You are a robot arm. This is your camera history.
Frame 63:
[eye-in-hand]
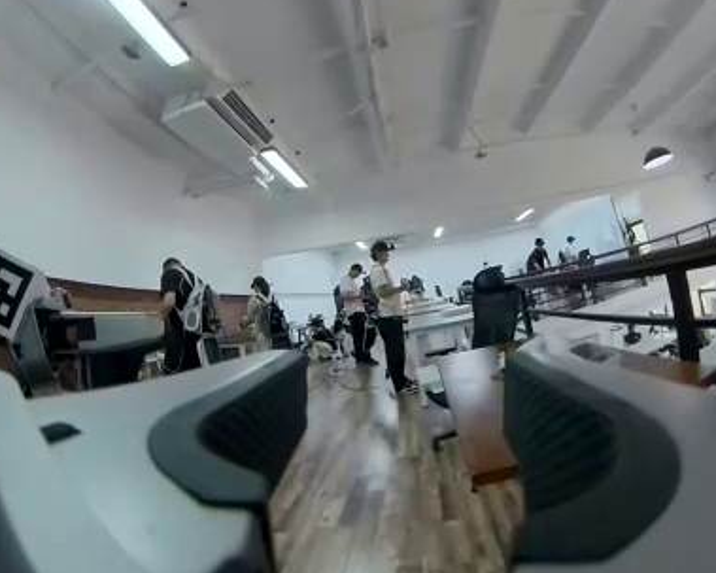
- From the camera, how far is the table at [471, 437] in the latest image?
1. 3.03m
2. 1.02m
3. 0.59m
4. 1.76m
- 3
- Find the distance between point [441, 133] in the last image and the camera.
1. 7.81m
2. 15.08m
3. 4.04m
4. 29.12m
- 3
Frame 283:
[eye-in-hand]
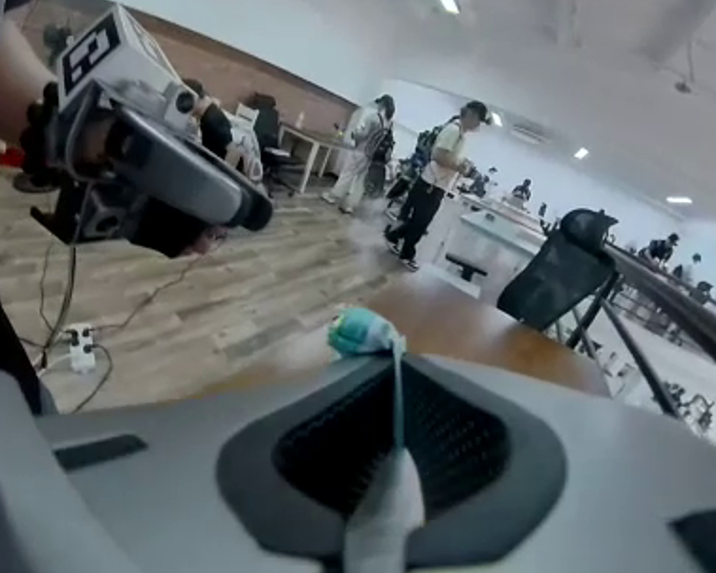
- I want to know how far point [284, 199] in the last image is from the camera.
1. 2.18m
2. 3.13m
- 2
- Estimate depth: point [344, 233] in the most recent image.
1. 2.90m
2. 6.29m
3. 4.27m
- 1
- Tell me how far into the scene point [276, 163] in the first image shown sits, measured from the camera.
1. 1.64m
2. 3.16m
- 2
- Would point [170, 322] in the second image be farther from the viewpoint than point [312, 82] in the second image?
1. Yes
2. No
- 2
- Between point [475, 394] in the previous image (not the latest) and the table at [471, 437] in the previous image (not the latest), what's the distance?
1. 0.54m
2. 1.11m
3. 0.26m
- 3
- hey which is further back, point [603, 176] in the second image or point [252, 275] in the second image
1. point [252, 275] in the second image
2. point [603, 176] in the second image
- 2
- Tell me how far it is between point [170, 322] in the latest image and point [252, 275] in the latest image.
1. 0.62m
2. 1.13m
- 1
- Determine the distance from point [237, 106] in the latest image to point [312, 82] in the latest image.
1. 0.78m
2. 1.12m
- 2
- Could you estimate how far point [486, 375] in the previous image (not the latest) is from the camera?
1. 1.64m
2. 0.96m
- 2
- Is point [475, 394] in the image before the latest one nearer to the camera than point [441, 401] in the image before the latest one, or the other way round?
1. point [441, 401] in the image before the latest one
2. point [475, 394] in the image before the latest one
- 2
